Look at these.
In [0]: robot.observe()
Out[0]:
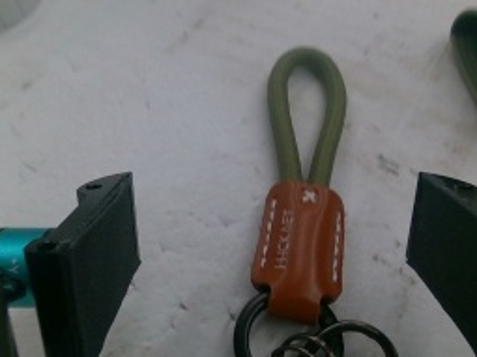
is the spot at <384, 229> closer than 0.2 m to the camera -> Yes.
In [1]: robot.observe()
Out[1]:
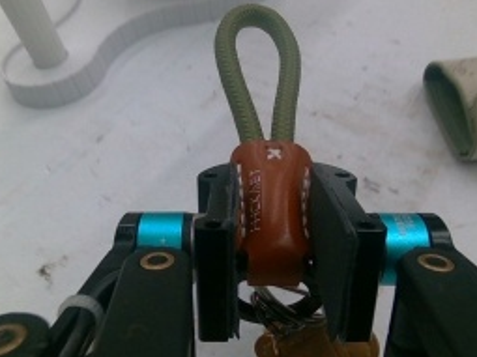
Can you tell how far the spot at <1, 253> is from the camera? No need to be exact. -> 0.18 m.
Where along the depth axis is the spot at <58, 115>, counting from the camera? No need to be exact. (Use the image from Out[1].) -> 0.23 m.
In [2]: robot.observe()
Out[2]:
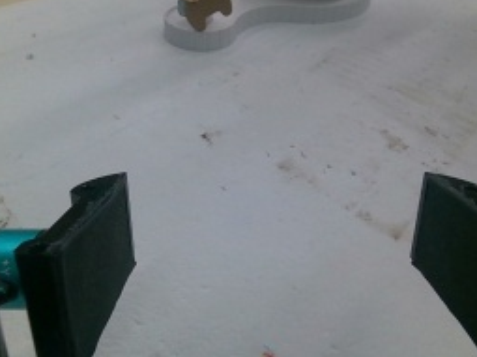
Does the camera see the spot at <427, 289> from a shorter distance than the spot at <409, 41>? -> Yes.
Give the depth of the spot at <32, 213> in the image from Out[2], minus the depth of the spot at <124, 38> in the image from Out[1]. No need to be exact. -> -0.07 m.
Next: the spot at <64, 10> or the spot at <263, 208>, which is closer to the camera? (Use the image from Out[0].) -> The spot at <263, 208>.
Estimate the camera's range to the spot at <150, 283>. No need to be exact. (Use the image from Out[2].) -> 0.17 m.
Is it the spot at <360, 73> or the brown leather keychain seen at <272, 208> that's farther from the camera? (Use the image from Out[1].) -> The spot at <360, 73>.
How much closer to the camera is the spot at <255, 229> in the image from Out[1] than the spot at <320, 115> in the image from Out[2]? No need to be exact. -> 0.18 m.
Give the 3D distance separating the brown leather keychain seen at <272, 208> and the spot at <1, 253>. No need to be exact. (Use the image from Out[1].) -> 0.14 m.
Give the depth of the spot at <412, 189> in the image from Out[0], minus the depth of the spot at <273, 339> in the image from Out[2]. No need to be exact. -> -0.02 m.
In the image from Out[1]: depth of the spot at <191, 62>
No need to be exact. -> 0.25 m.
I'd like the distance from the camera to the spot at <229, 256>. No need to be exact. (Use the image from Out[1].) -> 0.08 m.
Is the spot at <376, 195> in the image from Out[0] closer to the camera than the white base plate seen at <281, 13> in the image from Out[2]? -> Yes.
